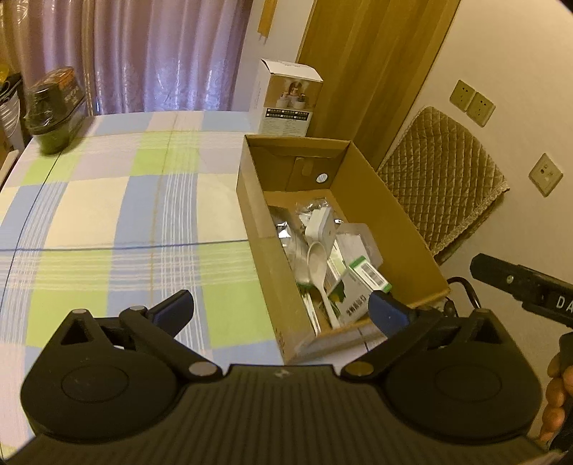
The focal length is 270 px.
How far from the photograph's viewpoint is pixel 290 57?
0.67 m

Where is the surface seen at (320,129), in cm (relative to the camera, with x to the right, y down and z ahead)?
(12.8, -34.1, 85.9)

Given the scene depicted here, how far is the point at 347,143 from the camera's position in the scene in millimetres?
485

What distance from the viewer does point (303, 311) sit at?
0.798 feet

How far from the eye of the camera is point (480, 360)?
52 millimetres

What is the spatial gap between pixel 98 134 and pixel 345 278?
0.65 meters

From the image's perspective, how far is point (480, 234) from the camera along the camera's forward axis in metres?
0.67

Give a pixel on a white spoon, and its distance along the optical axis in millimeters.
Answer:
(319,265), 368 millimeters

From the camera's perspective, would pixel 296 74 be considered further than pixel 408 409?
Yes

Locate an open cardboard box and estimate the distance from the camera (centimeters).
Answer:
(387, 222), 41.7 centimeters

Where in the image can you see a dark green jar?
[54, 111]

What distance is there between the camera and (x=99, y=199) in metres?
0.41

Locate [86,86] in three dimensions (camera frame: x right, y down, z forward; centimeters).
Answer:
(-107.8, -79.0, 100.9)

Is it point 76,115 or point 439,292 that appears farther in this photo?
point 76,115

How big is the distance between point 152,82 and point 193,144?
107.4cm

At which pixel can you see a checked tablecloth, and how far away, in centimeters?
[107,222], 39.2 centimeters

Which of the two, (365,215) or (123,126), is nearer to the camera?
(365,215)

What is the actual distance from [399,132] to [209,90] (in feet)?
3.58

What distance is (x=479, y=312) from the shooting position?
78 millimetres

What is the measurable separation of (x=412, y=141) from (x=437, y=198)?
226 millimetres

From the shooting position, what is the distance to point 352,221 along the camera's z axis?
51.5 cm

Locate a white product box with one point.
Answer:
[287, 100]
